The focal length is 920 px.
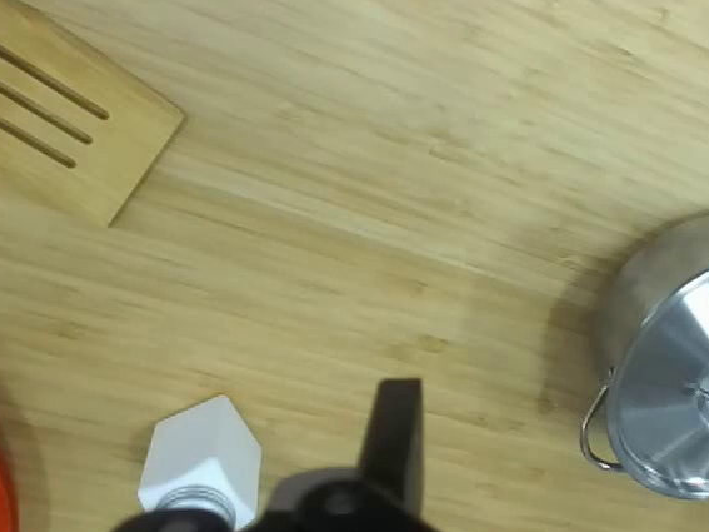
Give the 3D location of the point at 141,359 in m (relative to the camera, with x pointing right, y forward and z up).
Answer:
(-0.089, 0.411, -0.040)

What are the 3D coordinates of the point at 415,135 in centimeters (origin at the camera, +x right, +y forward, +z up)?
(2.5, 37.2, 5.2)

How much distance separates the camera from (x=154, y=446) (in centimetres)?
40.7

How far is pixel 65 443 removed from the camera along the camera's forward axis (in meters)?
0.428

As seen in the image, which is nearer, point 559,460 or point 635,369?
point 635,369

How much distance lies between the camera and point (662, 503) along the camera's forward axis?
467 mm

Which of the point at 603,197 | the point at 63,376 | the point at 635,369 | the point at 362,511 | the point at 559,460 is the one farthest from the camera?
the point at 559,460

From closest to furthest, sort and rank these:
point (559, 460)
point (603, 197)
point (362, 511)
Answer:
point (362, 511) → point (603, 197) → point (559, 460)

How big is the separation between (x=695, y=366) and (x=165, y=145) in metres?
0.225

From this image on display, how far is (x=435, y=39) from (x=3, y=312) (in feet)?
0.672

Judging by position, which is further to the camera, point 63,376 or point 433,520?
point 433,520

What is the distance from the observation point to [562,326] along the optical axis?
0.414 m

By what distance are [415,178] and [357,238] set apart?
36 millimetres

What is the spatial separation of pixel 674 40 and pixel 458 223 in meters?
0.116

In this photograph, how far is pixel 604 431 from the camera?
441mm

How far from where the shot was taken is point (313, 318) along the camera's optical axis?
1.333 feet

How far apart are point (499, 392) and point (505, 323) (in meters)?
0.038

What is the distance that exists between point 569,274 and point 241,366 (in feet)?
0.493

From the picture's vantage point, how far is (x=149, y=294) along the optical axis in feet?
1.304

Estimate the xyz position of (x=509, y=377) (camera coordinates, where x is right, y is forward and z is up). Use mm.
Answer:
(73, 425, -52)

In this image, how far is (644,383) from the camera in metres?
0.361

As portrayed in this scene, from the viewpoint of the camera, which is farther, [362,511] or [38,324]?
[38,324]

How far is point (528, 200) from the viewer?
38.6 cm
